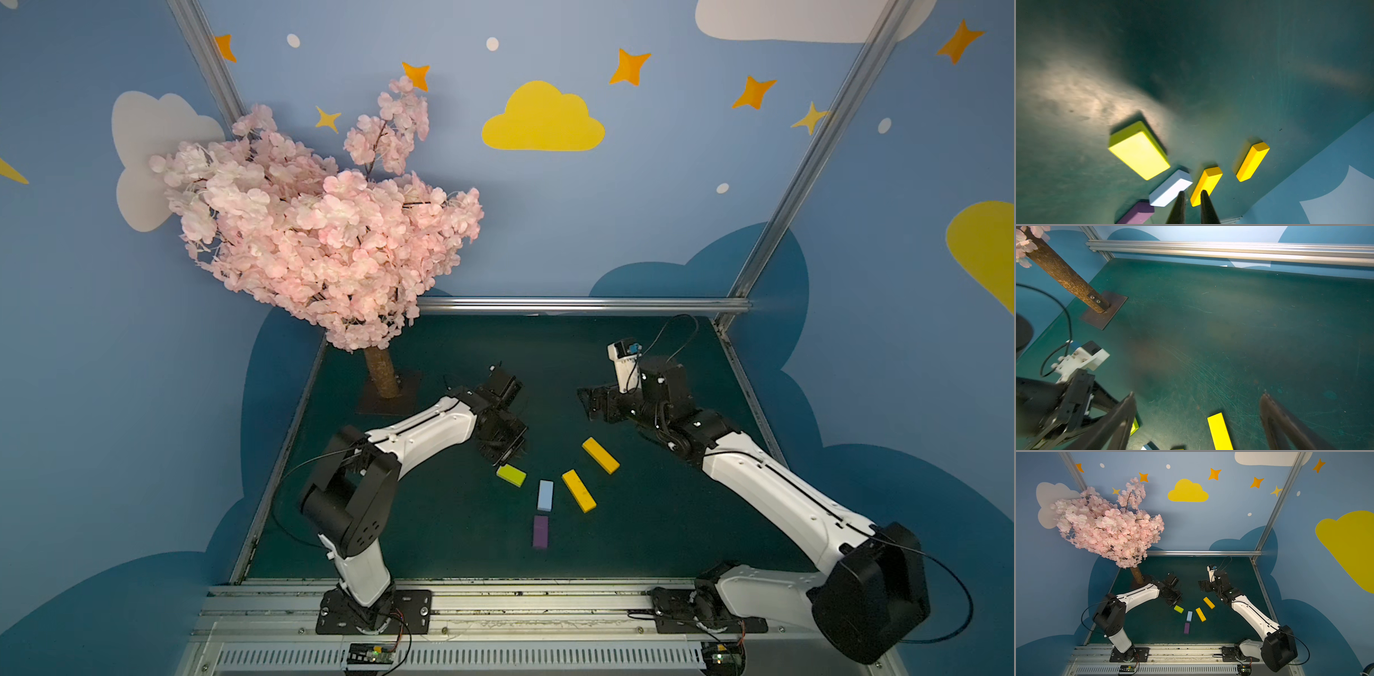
Question: How far does the camera sit from the light blue block at (1171, 189)?
A. 17.2 cm B. 5.7 cm C. 9.9 cm D. 29.9 cm
Answer: A

Question: Depth of the orange-yellow block at (1206, 185) from the viewer?
A. 44.1 cm B. 20.8 cm C. 93.6 cm
Answer: B

Question: the point at (1185, 75) further than 5 cm from cam
A. Yes B. No
Answer: A

Question: How far away from the viewer does the point at (1280, 127) sit?
A. 22.3 cm B. 11.1 cm
Answer: A

Question: How far is the point at (1182, 129) from where the picture was taken?
A. 13.6 cm B. 22.7 cm
Answer: A

Question: How much greater is the camera distance to the point at (1131, 209) than to the point at (1071, 182)?
A. 31.3 cm B. 68.6 cm C. 6.5 cm D. 14.3 cm
Answer: C

Question: Which one's nearer, the point at (1327, 104) or the point at (1069, 41)?
A. the point at (1069, 41) B. the point at (1327, 104)
Answer: A

